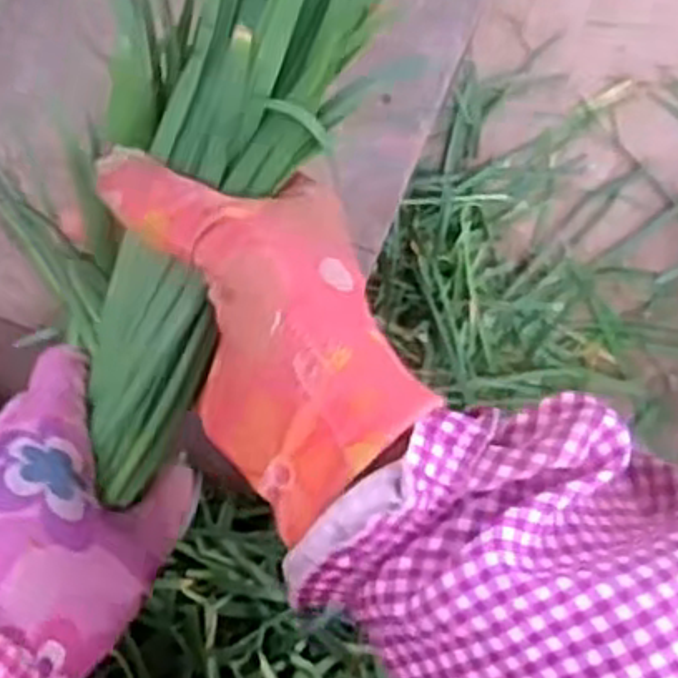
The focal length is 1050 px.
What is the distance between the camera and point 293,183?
1.135 ft

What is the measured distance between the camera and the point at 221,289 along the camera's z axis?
0.315 metres

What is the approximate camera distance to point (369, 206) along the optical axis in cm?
62.7

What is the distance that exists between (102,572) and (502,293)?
57.1 centimetres

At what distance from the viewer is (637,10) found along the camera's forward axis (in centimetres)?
103.6

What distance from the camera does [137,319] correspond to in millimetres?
345

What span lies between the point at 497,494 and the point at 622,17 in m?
0.834

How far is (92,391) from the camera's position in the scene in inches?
13.88

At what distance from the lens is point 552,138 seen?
944 millimetres

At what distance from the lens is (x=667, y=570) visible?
0.289 m

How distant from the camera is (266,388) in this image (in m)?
0.314

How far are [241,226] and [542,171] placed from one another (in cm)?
65.4

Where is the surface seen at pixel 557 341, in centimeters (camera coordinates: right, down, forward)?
(16.4, -0.1, 85.0)

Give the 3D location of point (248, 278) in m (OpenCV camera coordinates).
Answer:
(-0.027, -0.018, 0.310)

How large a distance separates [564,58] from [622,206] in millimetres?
160

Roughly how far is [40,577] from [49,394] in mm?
63

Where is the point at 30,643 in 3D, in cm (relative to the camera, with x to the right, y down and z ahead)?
(-9.2, 9.0, 31.0)
